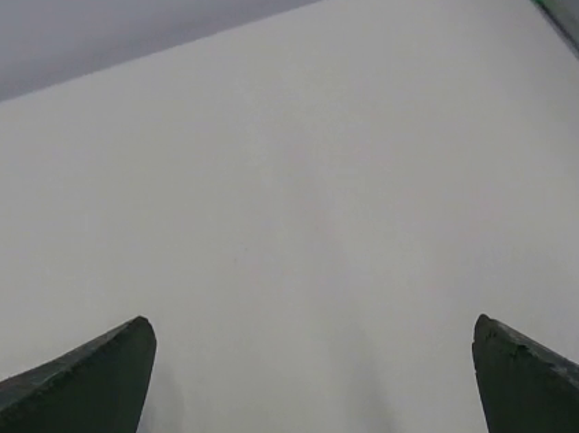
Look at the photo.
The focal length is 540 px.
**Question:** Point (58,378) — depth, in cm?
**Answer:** About 9.9 cm.

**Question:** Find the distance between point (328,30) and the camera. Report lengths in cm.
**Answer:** About 49.4 cm.

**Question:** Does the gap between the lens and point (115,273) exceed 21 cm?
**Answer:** Yes.

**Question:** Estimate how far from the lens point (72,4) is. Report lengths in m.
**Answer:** About 0.482 m.

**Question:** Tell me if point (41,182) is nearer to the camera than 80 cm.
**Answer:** Yes.

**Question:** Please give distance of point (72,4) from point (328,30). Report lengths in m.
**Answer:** About 0.220 m.

